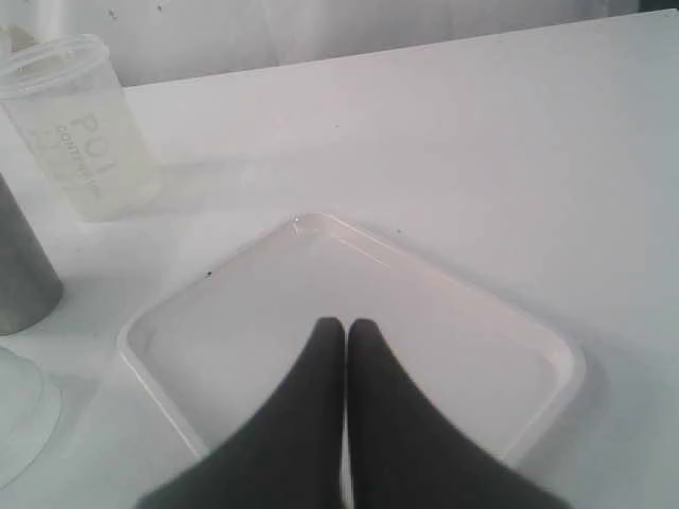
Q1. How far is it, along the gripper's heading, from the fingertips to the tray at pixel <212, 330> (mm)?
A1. 204 mm

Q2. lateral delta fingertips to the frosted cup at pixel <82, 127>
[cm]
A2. 20.9 cm left

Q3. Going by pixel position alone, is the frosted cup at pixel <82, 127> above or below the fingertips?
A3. above

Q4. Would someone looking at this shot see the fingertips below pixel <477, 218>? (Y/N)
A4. Y

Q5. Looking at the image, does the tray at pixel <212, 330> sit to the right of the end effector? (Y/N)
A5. N

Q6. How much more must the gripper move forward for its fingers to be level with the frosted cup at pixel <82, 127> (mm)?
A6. 341 mm

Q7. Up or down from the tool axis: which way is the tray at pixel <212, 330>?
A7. down

